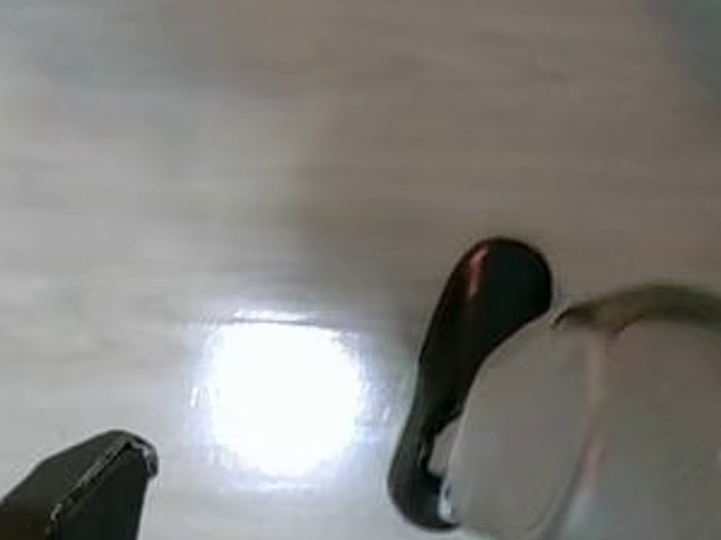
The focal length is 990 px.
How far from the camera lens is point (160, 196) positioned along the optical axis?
0.591 metres

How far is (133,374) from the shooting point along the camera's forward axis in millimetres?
600

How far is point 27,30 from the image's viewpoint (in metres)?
0.579

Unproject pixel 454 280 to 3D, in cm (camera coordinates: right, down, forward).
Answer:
(5.6, 0.7, 59.2)

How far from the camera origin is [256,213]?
1.934ft

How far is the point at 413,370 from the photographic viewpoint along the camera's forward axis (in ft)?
1.969

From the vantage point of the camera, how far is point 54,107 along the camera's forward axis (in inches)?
22.95

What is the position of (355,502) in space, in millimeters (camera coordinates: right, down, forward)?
(-3, 148, 611)

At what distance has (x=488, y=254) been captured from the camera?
0.587 m

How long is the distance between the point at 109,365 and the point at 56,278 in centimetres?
6.1

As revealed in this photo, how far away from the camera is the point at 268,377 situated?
0.605 meters

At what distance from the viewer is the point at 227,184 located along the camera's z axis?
58.9 centimetres

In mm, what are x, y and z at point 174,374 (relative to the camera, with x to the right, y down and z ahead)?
(-114, 65, 601)
